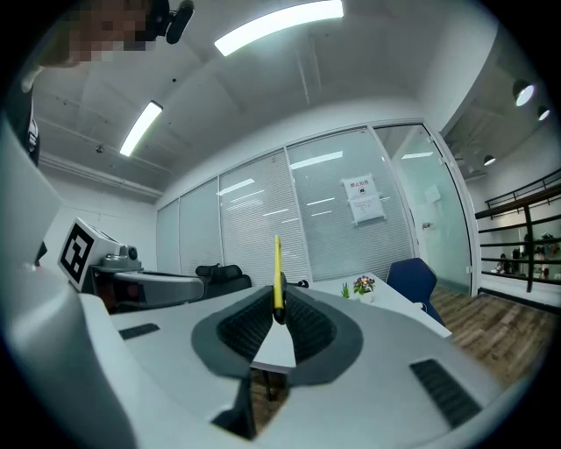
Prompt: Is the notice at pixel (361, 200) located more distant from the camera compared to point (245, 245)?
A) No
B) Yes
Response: A)

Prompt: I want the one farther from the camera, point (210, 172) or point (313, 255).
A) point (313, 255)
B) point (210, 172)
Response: B)

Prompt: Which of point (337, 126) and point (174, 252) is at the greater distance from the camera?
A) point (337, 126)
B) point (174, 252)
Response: B)

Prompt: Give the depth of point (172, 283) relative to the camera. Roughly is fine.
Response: 0.1m.

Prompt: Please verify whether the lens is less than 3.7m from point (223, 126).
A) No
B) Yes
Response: B)

